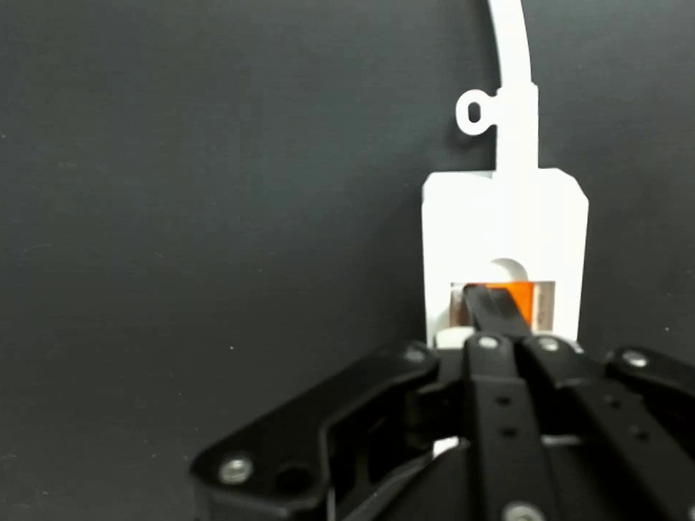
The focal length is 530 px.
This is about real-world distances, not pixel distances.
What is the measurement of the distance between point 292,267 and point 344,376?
112 mm

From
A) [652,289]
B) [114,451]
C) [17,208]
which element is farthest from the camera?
[114,451]

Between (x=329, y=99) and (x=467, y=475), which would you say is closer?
(x=467, y=475)

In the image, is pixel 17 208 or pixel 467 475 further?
pixel 17 208

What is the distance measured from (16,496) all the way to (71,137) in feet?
0.667

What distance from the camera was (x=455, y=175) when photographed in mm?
188

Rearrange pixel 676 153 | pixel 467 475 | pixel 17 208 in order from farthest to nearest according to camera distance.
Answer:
1. pixel 17 208
2. pixel 676 153
3. pixel 467 475

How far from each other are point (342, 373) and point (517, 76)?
11.6cm

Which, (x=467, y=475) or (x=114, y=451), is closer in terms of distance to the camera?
(x=467, y=475)

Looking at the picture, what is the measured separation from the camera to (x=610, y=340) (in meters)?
0.212

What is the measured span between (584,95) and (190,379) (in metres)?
0.203

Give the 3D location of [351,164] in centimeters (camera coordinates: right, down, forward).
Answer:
(0.2, -3.6, 20.1)

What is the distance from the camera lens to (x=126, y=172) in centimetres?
21.6

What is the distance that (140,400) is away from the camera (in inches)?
10.22

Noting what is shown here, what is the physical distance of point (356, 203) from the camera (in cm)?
20.6

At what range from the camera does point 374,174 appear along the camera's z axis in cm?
20.1

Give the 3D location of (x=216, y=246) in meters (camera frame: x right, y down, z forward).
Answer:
(-0.053, -0.006, 0.222)

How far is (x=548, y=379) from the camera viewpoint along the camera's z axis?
0.109 meters

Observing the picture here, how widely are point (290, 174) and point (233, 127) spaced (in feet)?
0.088

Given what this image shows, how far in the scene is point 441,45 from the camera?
18.0 cm

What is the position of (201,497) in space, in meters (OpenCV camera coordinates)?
(-0.022, 0.036, 0.082)

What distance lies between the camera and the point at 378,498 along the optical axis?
11.0 cm

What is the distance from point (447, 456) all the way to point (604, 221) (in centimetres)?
13.9
